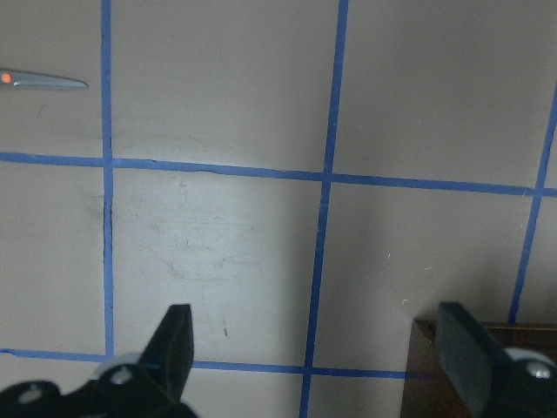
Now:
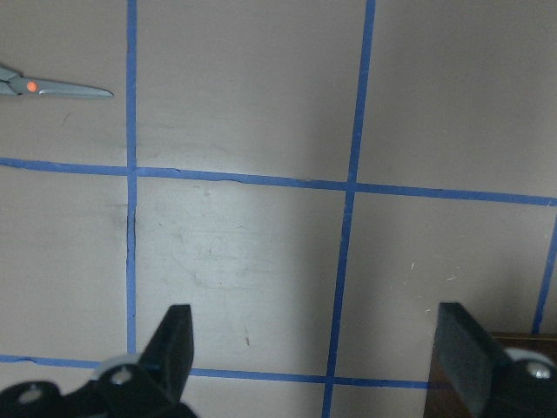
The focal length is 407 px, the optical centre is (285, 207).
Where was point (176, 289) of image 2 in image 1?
[153, 281]
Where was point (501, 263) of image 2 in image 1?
[477, 253]
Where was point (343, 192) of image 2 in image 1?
[319, 183]
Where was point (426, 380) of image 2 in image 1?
[403, 370]
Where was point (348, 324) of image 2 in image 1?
[326, 315]
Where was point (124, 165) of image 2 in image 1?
[100, 156]
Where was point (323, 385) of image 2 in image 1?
[301, 375]
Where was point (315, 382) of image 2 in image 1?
[293, 373]
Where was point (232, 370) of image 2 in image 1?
[211, 361]
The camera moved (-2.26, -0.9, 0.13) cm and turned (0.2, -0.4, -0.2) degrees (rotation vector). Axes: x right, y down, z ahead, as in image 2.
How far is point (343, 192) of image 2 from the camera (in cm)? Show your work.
Same point in image 1: (319, 183)
Lens distortion: small
With the camera's turn undone = (319, 183) rotated by (-0.2, 0.4, 0.2) degrees = (322, 185)
Shift in x = 322 - 343 = -21 px
Pixels from centre = 322 - 285 = 37 px
Depth = (focal length · move right - pixels from centre · move ahead) / shift = (407 · (-2.26) - 37 · 0.13) / (-21) = (-919.82 - 4.81) / (-21) = -924.63 / (-21) = 44.0 cm
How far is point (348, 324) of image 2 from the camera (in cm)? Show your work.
Same point in image 1: (326, 315)
Lens distortion: small
With the camera's turn undone = (326, 315) rotated by (-0.2, 0.4, 0.2) degrees = (329, 317)
Shift in x = 329 - 348 = -19 px
Pixels from centre = 329 - 285 = 44 px
Depth = (focal length · move right - pixels from centre · move ahead) / shift = (407 · (-2.26) - 44 · 0.13) / (-19) = (-919.82 - 5.72) / (-19) = -925.54 / (-19) = 48.7 cm
